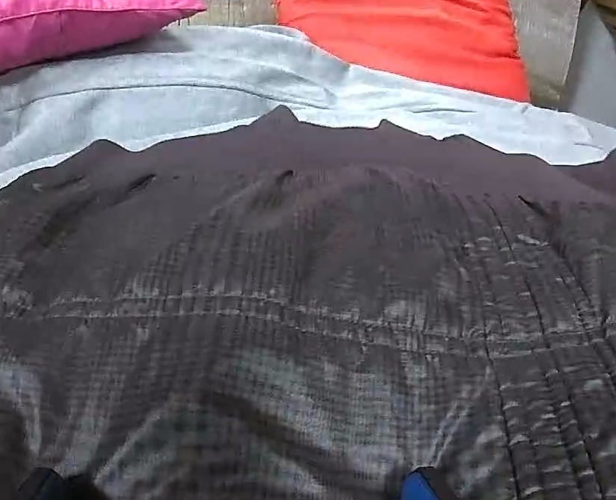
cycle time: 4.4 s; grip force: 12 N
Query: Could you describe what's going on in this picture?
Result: A dark, shiny piece of fabric with stitched, gathered lines is spread across most of the view. Behind it lies a pale, rumpled cloth with two bright cushions resting at the back. Two blue-and-black tips poke in at the bottom edge.
Query: The spot at pixel (x=140, y=245) is how far from the camera? A rough figure will do.
Result: 160 mm.
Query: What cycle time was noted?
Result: 4.4 s
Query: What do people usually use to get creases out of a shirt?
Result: An iron
Query: What's the distance from my viewpoint to the spot at pixel (x=93, y=431)? A rough figure will do.
Result: 104 mm.
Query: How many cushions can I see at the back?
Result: Two
Query: What is the direct line distance between the grey blanket at (x=157, y=81) and the spot at pixel (x=408, y=306)? A rough figure will do.
Result: 333 mm.
Query: Pick the nearer of the grey blanket at (x=157, y=81) and the spot at pixel (x=324, y=383).
Result: The spot at pixel (x=324, y=383).
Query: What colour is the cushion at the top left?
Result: It is bright pink.
